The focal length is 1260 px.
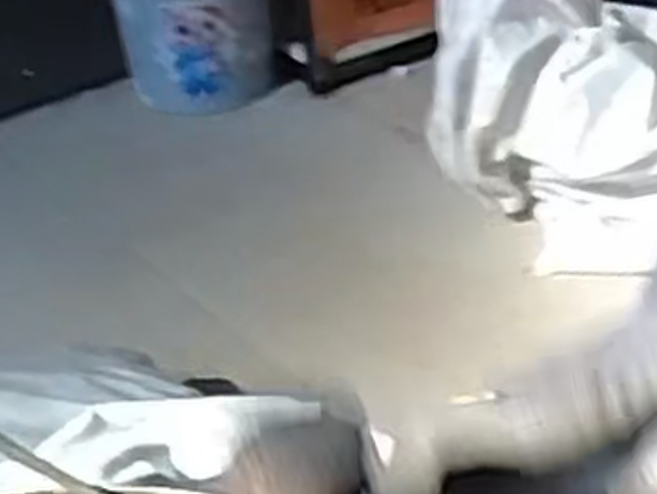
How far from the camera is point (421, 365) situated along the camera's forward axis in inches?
47.75

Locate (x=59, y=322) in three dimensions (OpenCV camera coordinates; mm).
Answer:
(-288, 80, 1360)

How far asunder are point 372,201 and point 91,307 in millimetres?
375

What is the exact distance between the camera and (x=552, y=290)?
132.2 cm

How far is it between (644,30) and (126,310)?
636mm

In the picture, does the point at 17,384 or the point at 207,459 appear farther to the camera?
the point at 17,384

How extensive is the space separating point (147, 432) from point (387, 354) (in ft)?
1.602

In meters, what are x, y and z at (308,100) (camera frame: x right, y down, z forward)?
(-0.027, -0.201, 1.735)

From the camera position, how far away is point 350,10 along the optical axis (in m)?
1.747

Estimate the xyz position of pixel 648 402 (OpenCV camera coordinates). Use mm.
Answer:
(62, 30, 242)

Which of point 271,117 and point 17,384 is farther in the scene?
point 271,117

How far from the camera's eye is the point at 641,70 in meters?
1.261

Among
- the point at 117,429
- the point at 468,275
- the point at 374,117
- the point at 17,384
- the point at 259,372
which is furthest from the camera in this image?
the point at 374,117

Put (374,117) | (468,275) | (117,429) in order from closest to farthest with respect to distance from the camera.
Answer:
(117,429) < (468,275) < (374,117)

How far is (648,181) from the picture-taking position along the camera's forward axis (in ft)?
4.274

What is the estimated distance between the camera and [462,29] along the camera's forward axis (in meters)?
1.291

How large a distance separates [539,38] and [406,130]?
41.0 centimetres

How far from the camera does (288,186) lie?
154.4 cm

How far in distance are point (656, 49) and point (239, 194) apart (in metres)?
0.515

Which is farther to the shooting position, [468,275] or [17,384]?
[468,275]

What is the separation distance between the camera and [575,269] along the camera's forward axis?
133.6cm

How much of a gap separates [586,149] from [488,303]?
192mm

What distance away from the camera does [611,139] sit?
1.245m
